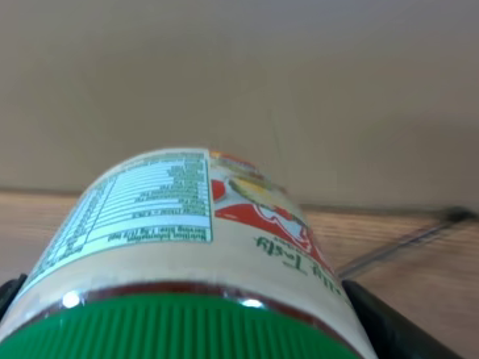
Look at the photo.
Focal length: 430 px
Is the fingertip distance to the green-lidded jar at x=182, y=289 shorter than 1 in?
no
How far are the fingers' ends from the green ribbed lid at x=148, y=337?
The fingertips are 4.2 cm from the green ribbed lid at x=148, y=337.
